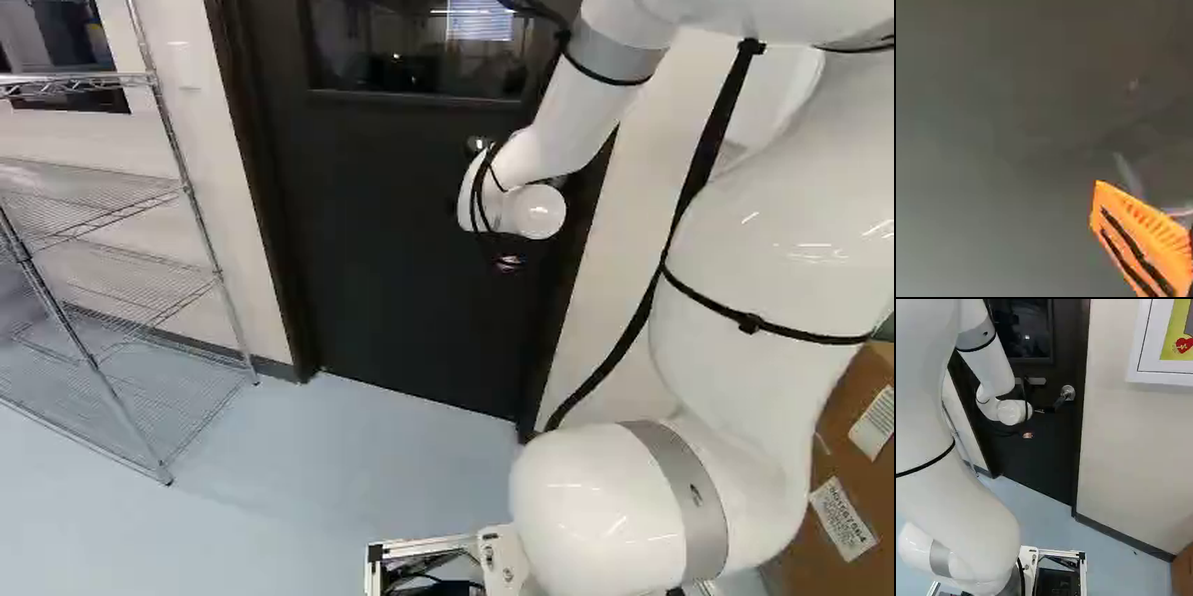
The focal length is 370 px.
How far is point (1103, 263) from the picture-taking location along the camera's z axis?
0.323 m

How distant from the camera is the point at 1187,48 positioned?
0.589ft

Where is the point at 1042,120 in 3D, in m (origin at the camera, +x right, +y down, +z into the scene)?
(-0.002, -0.017, 0.223)

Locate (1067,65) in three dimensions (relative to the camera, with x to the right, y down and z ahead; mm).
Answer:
(11, -43, 194)

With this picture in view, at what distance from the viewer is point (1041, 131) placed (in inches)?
9.03

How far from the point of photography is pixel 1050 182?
0.262 m

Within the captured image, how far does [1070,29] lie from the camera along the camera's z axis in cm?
17.9

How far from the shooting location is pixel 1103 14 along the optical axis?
0.563 feet

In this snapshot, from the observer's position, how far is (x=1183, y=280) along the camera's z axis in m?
0.136

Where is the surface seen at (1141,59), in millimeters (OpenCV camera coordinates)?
(45, -43, 186)

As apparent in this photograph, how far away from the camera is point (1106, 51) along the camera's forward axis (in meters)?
0.185

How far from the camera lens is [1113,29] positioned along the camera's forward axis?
0.177 meters
